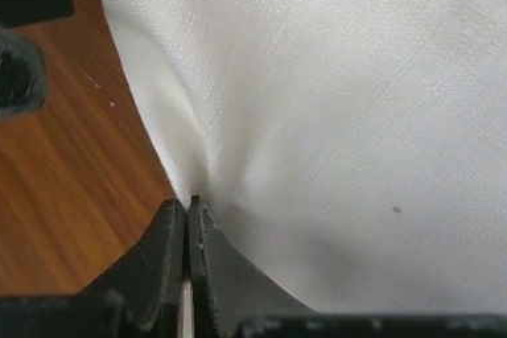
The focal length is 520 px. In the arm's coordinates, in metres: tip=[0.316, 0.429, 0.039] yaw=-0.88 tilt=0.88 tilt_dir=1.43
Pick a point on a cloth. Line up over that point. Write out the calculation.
Cloth: pixel (357, 7)
Going straight down, the gripper lands at: (231, 189)
Error right in the picture ≈ 0.039 m
Error up in the picture ≈ 0.056 m
Picture right, in the arm's axes = (cos(yaw), sin(yaw)) = (cos(-0.88), sin(-0.88)) = (0.637, -0.771)
Picture up, in the arm's axes = (-sin(yaw), cos(yaw)) = (0.771, 0.637)
Move = error right × picture right + error up × picture up = 0.039 × (0.637, -0.771) + 0.056 × (0.771, 0.637) = (0.068, 0.006) m
Goal = tip + move = (0.316, 0.429) + (0.068, 0.006) = (0.384, 0.435) m
Length of the move = √(0.068² + 0.006²) = 0.068 m
Lined up before moving (within 0.02 m)? 0.068 ≥ 0.02, so no
